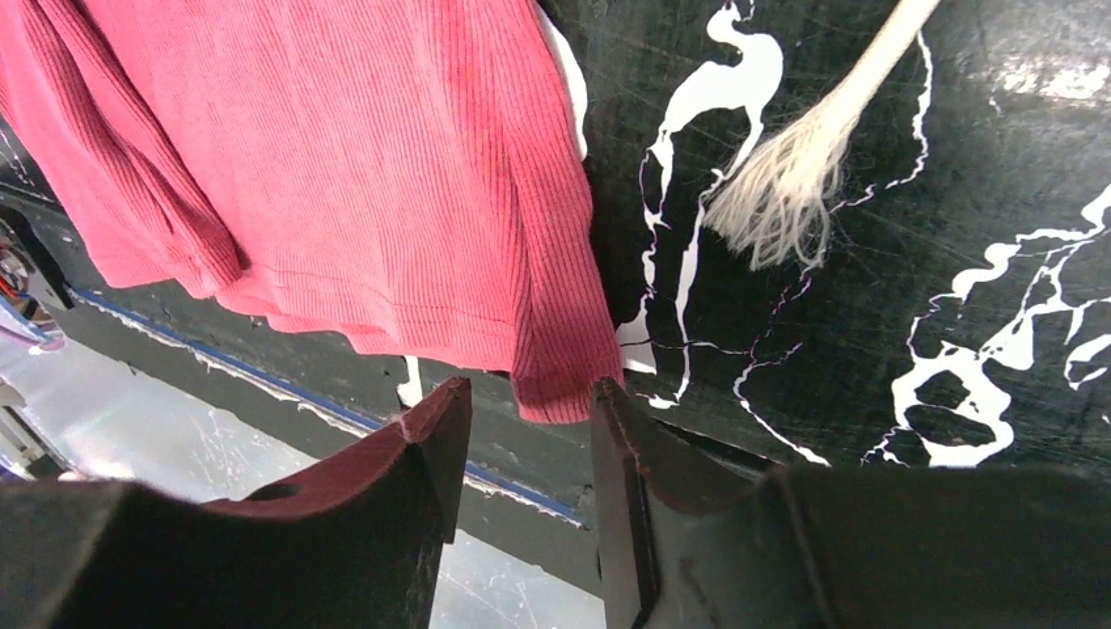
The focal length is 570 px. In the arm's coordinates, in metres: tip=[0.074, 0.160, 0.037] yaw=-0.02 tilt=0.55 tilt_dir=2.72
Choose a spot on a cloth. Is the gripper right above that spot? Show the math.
Cloth: at (307, 156)
Going straight down, the gripper lands at: (533, 378)
Offset right in the picture ≈ -0.089 m
Offset up in the picture ≈ 0.038 m
Picture right, in the arm's axes = (cos(yaw), sin(yaw)) = (cos(-0.02), sin(-0.02)) = (1.000, -0.020)
Picture up, in the arm's axes = (-sin(yaw), cos(yaw)) = (0.020, 1.000)
Move = offset right * picture right + offset up * picture up = -0.089 * (1.000, -0.020) + 0.038 * (0.020, 1.000) = (-0.088, 0.040) m
Target = tip + move = (0.074, 0.160) + (-0.088, 0.040) = (-0.014, 0.200) m
Distance to move = sqrt((-0.088)^2 + 0.040^2) = 0.097 m
Lined up (within 0.02 m)? 0.097 >= 0.02, so no
